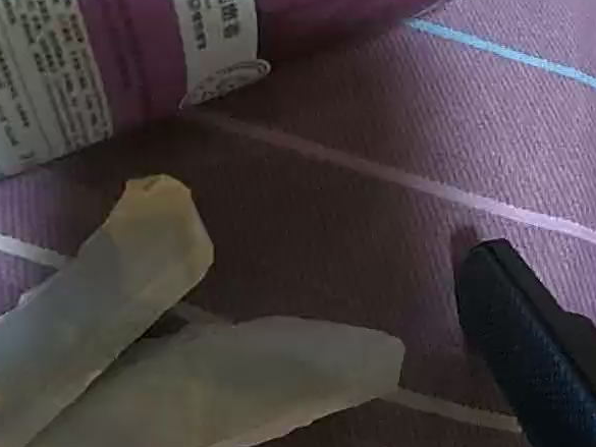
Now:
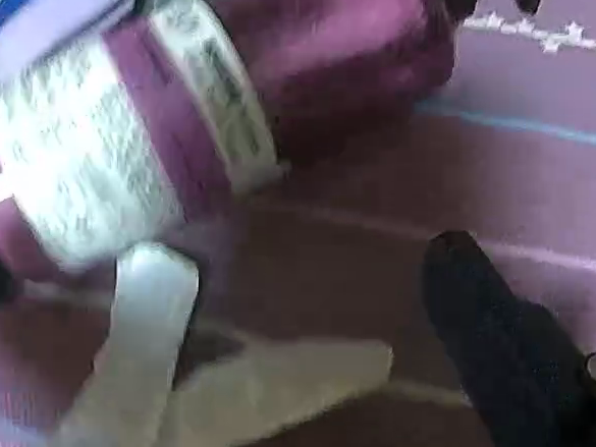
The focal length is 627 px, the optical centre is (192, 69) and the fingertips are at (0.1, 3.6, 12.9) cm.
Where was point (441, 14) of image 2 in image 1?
out of view
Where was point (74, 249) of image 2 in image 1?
out of view
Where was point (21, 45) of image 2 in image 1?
out of view
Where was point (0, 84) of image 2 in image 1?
out of view
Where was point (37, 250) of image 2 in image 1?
out of view
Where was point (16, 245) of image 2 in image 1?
out of view
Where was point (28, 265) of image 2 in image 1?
out of view
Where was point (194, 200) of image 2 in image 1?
[129, 99]
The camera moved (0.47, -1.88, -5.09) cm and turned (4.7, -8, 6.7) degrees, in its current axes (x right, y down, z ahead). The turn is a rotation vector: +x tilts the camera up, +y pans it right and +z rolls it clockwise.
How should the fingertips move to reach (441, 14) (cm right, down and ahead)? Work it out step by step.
In image 1: out of view, so can't triangulate
Estimated depth ≈ 15.8 cm
Right of the camera ≈ 6.7 cm
Down from the camera ≈ -1.5 cm
Offset = (right, down, depth) - fingertips = (6.7, -1.5, 15.8) - (0.1, 3.6, 12.9) = (6.6, -5.1, 2.9) cm
Between the fingers? no
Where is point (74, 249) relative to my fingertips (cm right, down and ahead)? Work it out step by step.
In image 1: out of view, so can't triangulate
Estimated depth ≈ 14.5 cm
Right of the camera ≈ -2.8 cm
Down from the camera ≈ 4.3 cm
Offset = (right, down, depth) - fingertips = (-2.8, 4.3, 14.5) - (0.1, 3.6, 12.9) = (-2.9, 0.7, 1.6) cm
Between the fingers? maybe
